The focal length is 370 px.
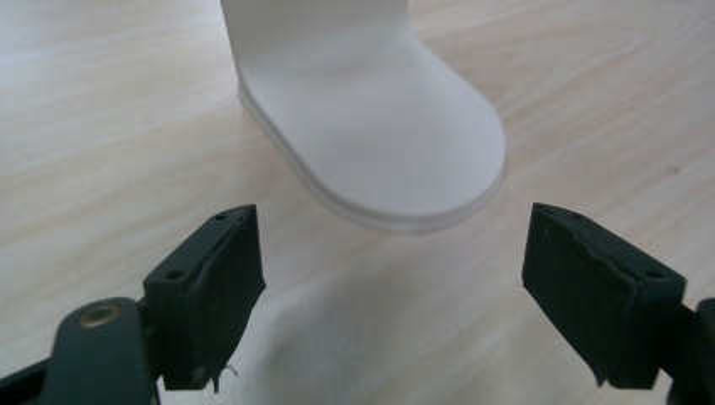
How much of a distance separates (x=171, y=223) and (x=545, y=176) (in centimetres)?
17.2

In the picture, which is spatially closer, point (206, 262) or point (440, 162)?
point (206, 262)

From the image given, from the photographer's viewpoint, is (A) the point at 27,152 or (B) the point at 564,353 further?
(A) the point at 27,152

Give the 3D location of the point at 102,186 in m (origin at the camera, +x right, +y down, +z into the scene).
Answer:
(-0.112, -0.007, 0.160)

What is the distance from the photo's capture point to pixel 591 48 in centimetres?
24.2

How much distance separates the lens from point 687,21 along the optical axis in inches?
10.91

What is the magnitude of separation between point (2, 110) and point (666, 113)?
358 millimetres

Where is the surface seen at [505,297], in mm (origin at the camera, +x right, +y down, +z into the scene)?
(57, 37, 142)

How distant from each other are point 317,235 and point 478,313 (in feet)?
0.23

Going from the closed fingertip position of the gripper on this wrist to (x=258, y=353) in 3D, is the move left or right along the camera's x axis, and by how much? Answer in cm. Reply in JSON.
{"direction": "left", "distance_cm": 4.4}

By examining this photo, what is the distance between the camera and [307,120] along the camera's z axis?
0.579 ft

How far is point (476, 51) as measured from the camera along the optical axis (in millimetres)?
227

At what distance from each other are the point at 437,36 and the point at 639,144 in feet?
0.43

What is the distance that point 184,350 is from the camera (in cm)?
6.4

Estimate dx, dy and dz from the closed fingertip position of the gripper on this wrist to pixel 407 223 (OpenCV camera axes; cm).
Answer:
(1.2, 0.1, 4.4)

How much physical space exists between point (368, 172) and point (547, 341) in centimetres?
9.6

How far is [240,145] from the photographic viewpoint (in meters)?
0.18

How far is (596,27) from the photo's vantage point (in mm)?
257

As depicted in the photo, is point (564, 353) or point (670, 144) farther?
point (670, 144)

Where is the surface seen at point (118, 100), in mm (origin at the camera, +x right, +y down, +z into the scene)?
(-123, -53, 187)

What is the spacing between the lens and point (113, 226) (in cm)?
15.0

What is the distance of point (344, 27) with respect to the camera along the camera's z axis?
20.2 centimetres

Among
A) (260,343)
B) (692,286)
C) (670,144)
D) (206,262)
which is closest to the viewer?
(206,262)

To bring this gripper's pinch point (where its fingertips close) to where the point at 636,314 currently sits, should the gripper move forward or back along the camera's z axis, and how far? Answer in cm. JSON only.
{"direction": "back", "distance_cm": 5.0}

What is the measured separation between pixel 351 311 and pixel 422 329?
0.088 feet

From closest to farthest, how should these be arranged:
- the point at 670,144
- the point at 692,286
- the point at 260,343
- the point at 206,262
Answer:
the point at 206,262, the point at 260,343, the point at 692,286, the point at 670,144

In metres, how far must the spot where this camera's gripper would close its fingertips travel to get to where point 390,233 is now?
0.04
